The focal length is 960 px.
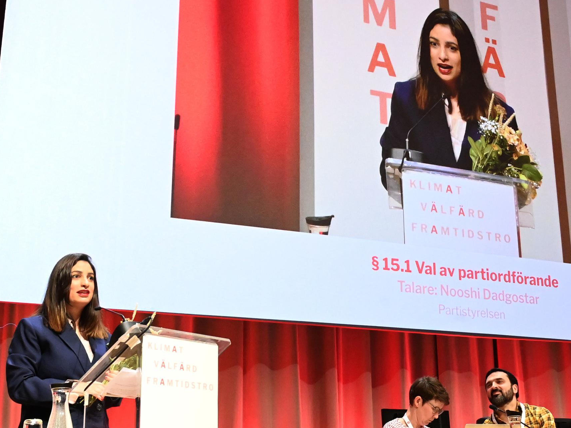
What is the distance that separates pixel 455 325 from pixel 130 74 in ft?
6.80

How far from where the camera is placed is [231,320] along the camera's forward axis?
17.3 ft

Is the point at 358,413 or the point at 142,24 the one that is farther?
the point at 358,413

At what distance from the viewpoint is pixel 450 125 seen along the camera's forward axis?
17.5 feet

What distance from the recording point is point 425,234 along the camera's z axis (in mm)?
5020

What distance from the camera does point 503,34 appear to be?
578cm

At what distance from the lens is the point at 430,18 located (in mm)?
5570

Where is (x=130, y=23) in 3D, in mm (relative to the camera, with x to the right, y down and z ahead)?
(-747, -929, 4678)

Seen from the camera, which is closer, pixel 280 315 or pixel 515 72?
pixel 280 315

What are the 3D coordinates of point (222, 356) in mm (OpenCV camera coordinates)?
(-333, 764, 5218)

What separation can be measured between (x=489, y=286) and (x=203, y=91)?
1834 mm

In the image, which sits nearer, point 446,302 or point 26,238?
point 26,238

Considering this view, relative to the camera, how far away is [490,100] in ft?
18.1

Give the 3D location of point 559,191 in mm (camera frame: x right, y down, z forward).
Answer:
(1620, -131, 5569)

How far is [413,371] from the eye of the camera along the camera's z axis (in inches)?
229

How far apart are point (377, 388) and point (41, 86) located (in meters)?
2.64

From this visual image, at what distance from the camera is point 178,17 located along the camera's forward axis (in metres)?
4.86

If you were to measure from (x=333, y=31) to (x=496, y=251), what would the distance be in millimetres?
1505

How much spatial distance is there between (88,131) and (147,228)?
1.70 feet

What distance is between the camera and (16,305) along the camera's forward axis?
4.78 metres

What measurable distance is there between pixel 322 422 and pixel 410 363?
0.69 m
